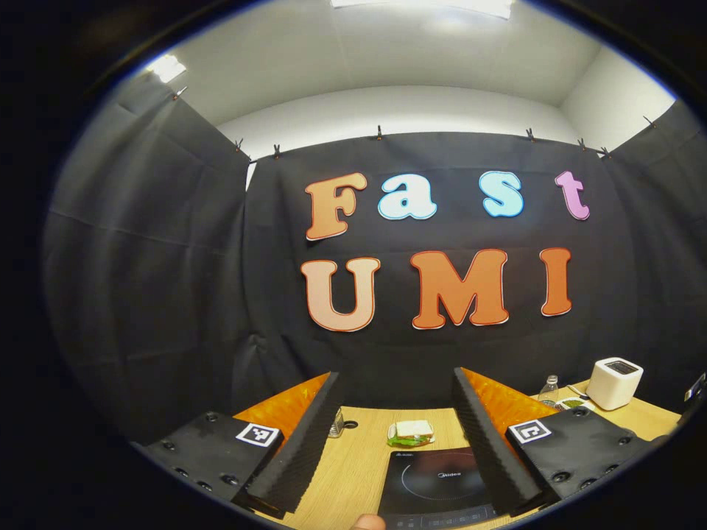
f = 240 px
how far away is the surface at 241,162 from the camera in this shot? Roughly 1015mm.
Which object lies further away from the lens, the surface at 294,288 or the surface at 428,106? The surface at 428,106.
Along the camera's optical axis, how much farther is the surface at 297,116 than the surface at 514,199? Roughly 1108mm.
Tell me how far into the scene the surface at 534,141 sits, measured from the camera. Roughly 776mm.
